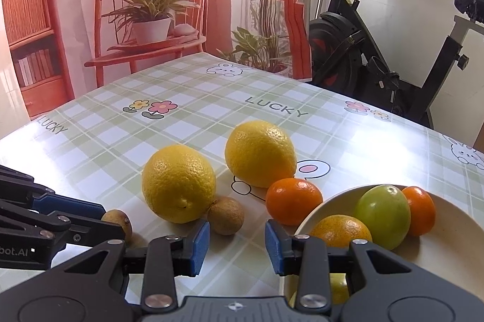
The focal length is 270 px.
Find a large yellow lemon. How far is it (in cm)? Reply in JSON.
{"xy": [179, 178], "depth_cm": 17.4}
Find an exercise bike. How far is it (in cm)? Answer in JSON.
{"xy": [350, 65], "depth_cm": 101.8}
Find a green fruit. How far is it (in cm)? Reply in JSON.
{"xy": [383, 210], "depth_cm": 15.3}
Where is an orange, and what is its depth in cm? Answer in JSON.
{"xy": [423, 208], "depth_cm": 16.3}
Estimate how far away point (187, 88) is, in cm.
41.8
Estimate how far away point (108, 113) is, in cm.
35.0
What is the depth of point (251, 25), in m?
1.001
